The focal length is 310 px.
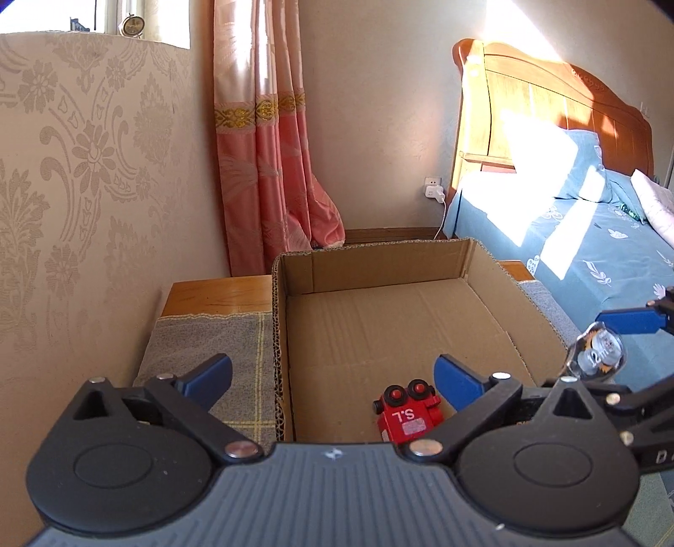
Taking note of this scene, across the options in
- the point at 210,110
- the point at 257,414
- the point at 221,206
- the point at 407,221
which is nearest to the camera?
the point at 257,414

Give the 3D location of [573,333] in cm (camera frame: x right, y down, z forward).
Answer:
(32.9, 7.1, 33.5)

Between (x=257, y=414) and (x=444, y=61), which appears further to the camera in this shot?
(x=444, y=61)

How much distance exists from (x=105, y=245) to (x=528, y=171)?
144.3 cm

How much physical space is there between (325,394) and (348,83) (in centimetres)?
124.7

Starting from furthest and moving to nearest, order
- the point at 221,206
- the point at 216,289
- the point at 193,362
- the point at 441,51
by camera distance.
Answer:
the point at 441,51 → the point at 221,206 → the point at 216,289 → the point at 193,362

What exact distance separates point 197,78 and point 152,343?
0.56 metres

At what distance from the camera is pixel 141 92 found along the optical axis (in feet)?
1.00

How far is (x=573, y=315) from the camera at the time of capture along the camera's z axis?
0.65 m

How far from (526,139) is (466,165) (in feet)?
1.08

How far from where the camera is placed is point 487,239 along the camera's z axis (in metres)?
1.07

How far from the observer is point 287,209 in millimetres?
1029

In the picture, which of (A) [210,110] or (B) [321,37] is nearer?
(A) [210,110]

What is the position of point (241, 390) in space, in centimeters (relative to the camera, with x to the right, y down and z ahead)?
(-8.9, 10.4, 28.1)

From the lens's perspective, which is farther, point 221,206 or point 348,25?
point 348,25

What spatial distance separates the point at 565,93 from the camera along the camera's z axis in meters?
1.03

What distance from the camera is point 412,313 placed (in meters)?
0.36

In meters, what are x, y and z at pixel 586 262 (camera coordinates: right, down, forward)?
(0.710, -0.056, 0.668)

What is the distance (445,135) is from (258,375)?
1389mm

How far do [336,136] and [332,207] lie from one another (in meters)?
0.32

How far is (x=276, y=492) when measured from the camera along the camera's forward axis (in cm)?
4.6

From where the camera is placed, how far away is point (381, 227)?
1.54 meters

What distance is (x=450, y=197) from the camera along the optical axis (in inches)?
52.45
